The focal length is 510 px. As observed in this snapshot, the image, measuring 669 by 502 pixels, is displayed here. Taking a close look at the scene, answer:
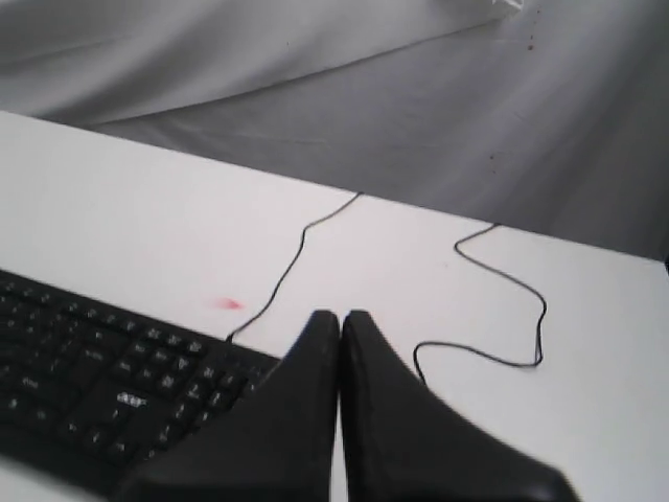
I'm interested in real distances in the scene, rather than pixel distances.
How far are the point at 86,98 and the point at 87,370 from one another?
3.707 ft

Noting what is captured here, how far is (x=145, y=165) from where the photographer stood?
75.2 centimetres

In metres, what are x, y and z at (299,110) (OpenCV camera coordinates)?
(-0.083, -0.291, 1.258)

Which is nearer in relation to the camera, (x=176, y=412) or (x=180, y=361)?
(x=176, y=412)

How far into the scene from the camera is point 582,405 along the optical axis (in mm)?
455

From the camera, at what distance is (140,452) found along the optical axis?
34.8 cm

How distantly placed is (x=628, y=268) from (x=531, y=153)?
589 millimetres

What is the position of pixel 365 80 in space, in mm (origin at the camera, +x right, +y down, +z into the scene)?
(73, -344, 1187)

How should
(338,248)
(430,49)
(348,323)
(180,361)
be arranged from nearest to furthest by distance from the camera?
(348,323)
(180,361)
(338,248)
(430,49)

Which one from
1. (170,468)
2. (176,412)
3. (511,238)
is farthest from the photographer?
(511,238)

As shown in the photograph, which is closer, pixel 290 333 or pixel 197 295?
pixel 290 333

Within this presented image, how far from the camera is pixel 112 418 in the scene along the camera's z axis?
1.205 ft

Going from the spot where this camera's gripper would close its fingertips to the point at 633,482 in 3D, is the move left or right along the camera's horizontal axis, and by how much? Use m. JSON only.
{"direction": "right", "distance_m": 0.227}

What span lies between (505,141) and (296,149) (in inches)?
19.88

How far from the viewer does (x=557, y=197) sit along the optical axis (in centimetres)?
121.9

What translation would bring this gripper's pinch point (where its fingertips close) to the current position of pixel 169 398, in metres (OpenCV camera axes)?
(-0.123, 0.092, 0.263)

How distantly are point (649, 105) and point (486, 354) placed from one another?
86.5 cm

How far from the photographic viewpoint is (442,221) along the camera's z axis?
2.301ft

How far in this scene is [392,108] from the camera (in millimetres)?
1206

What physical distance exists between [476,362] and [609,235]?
0.921m

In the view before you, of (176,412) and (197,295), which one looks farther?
(197,295)

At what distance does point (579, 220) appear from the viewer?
1235 mm

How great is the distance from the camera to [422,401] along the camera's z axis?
7.7 centimetres

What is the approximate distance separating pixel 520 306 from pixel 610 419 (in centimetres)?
14.4

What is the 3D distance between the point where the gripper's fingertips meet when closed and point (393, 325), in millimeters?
402

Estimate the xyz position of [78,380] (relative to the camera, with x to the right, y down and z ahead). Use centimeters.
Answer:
(-19.1, 11.3, 39.1)

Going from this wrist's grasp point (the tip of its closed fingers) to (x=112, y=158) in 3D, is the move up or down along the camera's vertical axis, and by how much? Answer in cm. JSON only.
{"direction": "up", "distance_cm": 13.8}
